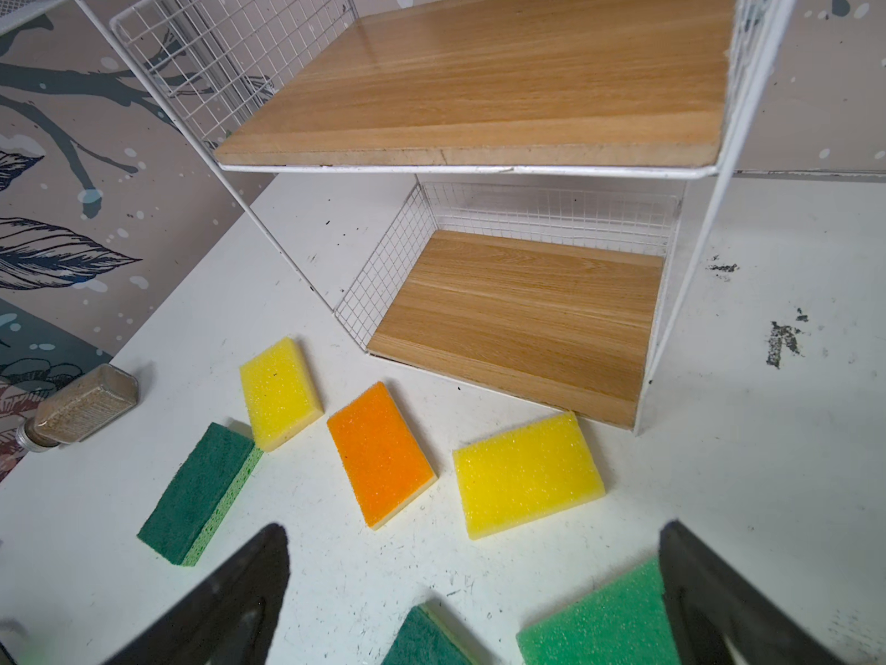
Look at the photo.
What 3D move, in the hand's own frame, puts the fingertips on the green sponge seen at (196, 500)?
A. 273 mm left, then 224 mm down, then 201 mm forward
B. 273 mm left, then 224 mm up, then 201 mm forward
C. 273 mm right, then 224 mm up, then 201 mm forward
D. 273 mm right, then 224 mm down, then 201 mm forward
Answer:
A. 273 mm left, then 224 mm down, then 201 mm forward
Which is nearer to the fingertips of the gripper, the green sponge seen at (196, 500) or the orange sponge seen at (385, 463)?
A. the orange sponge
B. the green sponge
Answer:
A. the orange sponge
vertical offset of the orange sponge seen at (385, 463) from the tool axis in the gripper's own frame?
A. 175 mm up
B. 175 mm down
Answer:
B. 175 mm down
